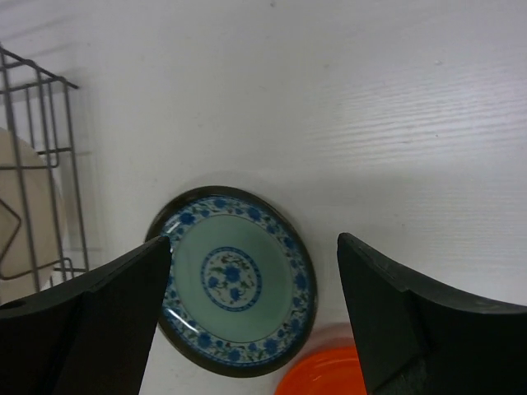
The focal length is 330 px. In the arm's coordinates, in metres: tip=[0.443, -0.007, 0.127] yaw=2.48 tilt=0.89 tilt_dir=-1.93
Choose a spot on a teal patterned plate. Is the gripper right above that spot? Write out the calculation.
Teal patterned plate: at (239, 312)
Going straight down, the gripper lands at: (304, 221)
Gap right in the picture ≈ -0.055 m
Gap up in the picture ≈ -0.076 m
Picture right, in the arm's axes = (cos(yaw), sin(yaw)) = (cos(2.48), sin(2.48)) = (-0.789, 0.614)
Picture up, in the arm's axes = (-sin(yaw), cos(yaw)) = (-0.614, -0.789)
Move = gap right * picture right + gap up * picture up = -0.055 * (-0.789, 0.614) + (-0.076) * (-0.614, -0.789) = (0.090, 0.026) m
Target = tip + move = (0.443, -0.007) + (0.090, 0.026) = (0.533, 0.019) m
Length of the move = sqrt(0.090^2 + 0.026^2) = 0.094 m
Lined up (within 0.02 m)? 0.094 >= 0.02, so no
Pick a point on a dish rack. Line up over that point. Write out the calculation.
Dish rack: at (46, 90)
Going straight down, the gripper lands at: (304, 221)
Gap right in the picture ≈ -0.256 m
Gap up in the picture ≈ 0.124 m
Picture right, in the arm's axes = (cos(yaw), sin(yaw)) = (cos(2.48), sin(2.48)) = (-0.789, 0.614)
Picture up, in the arm's axes = (-sin(yaw), cos(yaw)) = (-0.614, -0.789)
Move = gap right * picture right + gap up * picture up = -0.256 * (-0.789, 0.614) + 0.124 * (-0.614, -0.789) = (0.126, -0.255) m
Target = tip + move = (0.443, -0.007) + (0.126, -0.255) = (0.569, -0.262) m
Length of the move = sqrt(0.126^2 + (-0.255)^2) = 0.284 m
Already lined up (within 0.02 m)? 0.284 >= 0.02, so no
